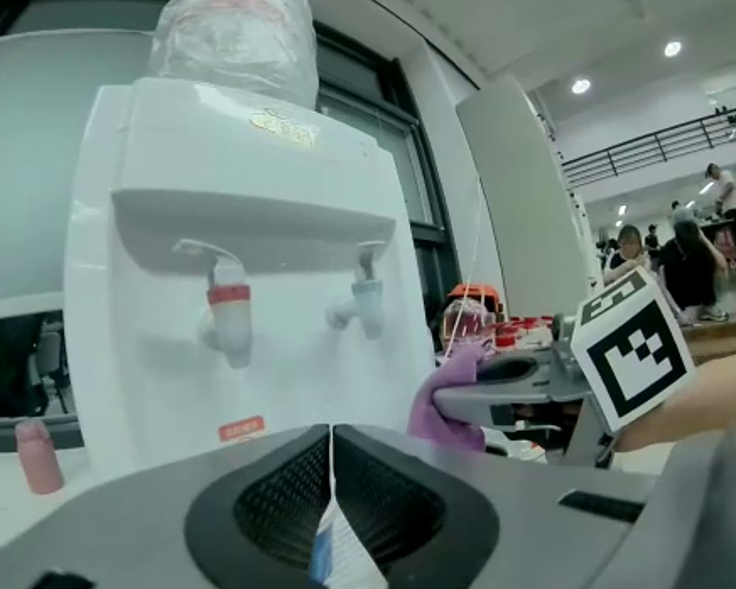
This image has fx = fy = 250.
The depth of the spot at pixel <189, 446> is 13 centimetres.
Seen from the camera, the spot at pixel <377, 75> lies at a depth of 168 centimetres.
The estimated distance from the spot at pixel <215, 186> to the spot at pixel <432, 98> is 194 centimetres.
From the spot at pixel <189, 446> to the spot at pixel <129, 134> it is 21 centimetres.
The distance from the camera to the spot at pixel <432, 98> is 150 centimetres.
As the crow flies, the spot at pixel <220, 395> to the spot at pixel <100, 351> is 9 centimetres.
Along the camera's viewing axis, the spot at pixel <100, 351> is 9 centimetres out.
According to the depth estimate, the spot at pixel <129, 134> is 10 centimetres from the camera.
